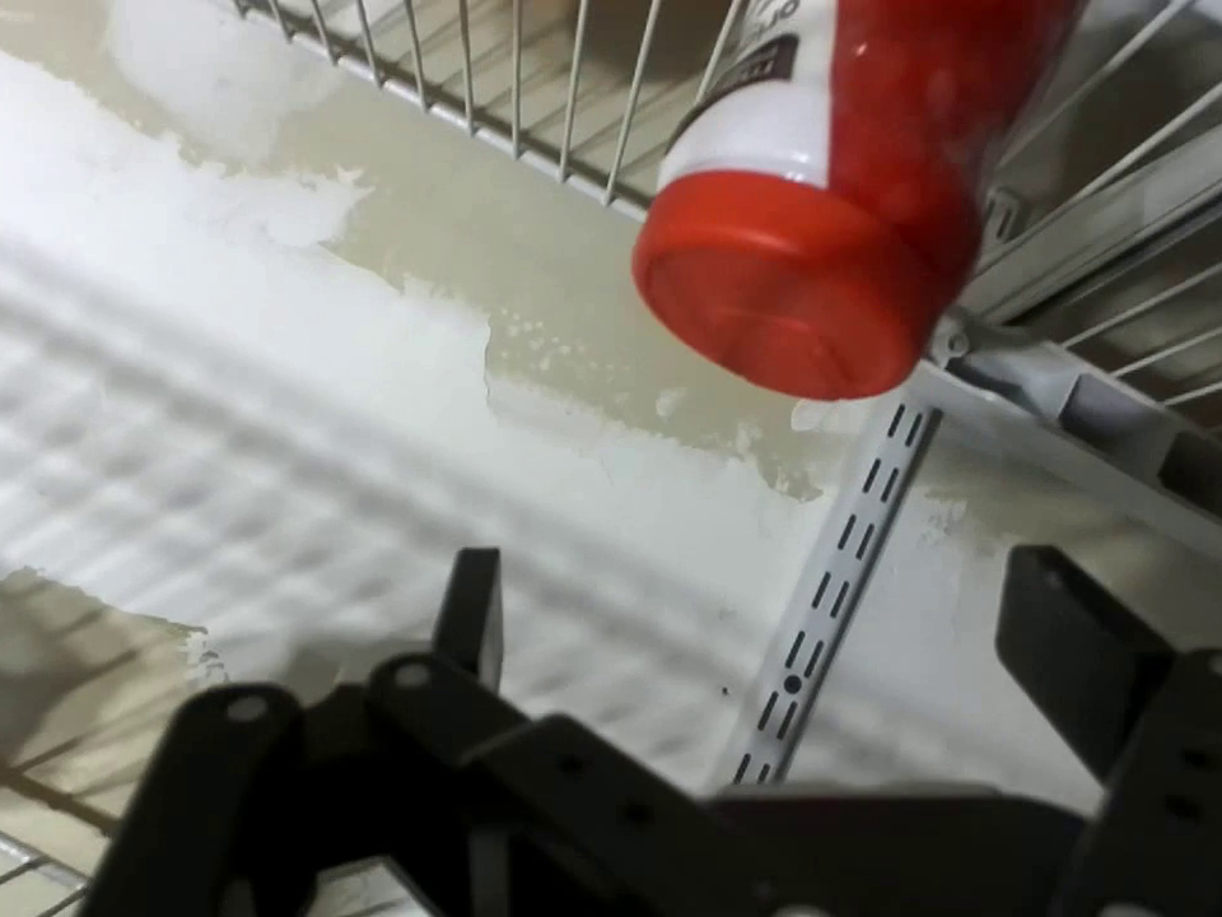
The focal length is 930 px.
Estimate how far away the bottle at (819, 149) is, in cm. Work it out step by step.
Real size ≈ 5.8 cm
Edge pixels: (701, 100), (982, 218)
Apparent size = √((982 - 701)² + (218 - 100)²) = 305 px
Distance from the camera = focal length · real size / apparent size = 930 · 5.8 / 305 = 17.7 cm
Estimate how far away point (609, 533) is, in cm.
45.6
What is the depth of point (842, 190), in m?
0.165
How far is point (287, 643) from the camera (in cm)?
43.3
